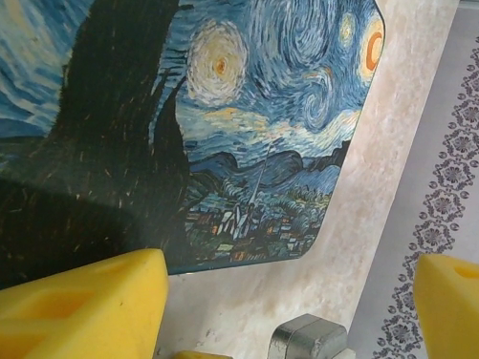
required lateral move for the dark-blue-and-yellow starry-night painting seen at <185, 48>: Left.
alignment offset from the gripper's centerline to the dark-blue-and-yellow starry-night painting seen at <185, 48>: Left 0.03 metres / up 0.05 metres.
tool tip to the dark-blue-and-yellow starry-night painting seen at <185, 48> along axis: 0.02 metres.
